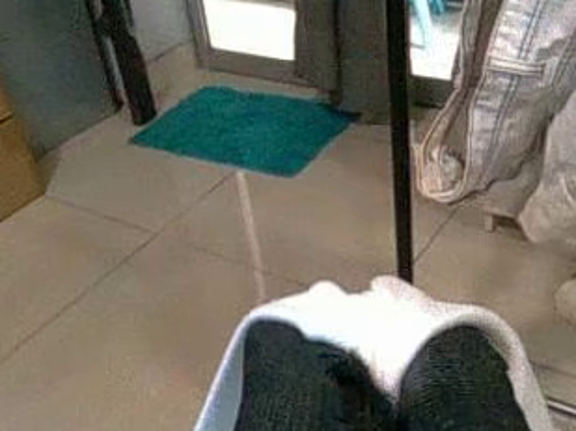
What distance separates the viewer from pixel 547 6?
60.8cm

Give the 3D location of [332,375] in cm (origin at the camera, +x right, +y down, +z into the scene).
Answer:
(0.5, 1.7, 7.6)

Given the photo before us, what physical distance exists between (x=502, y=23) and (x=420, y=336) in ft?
1.960

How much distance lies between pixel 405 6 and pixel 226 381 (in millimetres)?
768

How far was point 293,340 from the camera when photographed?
8.4 cm

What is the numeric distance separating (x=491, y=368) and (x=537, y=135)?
673 millimetres

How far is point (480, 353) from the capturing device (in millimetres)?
80

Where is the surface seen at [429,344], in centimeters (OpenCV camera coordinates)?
(1.6, 1.4, 8.1)

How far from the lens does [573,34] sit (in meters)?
0.605

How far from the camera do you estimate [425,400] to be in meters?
0.073

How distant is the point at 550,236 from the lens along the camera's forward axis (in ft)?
2.401

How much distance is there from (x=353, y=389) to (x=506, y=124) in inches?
25.40

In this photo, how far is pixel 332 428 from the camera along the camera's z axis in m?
0.069

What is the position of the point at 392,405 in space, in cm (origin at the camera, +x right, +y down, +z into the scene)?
(1.1, 2.0, 7.6)

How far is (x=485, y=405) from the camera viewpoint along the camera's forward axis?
71mm

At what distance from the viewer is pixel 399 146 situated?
89.7cm
